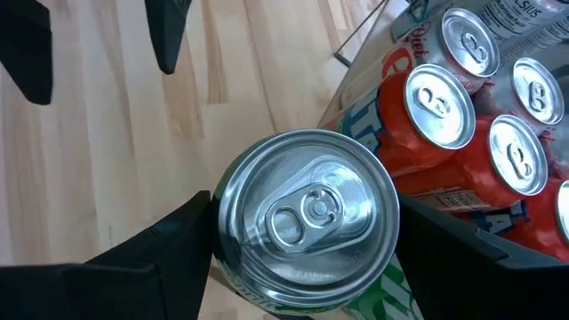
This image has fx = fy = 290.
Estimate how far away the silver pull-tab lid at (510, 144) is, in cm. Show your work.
Actual size ≈ 5.4 cm
Opposite edges: (497, 117), (536, 194)
Apparent size = √((536 - 497)² + (194 - 117)²) = 86 px
Distance = focal length · actual size / apparent size = 290 · 5.4 / 86 = 18.2 cm
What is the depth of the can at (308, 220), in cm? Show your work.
Actual size ≈ 5.6 cm
Opposite edges: (218, 224), (398, 218)
Apparent size = √((398 - 218)² + (224 - 218)²) = 180 px
Distance = focal length · actual size / apparent size = 290 · 5.6 / 180 = 9.0 cm
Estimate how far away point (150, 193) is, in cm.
34.7
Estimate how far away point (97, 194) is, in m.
0.33
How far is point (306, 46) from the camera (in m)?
0.49
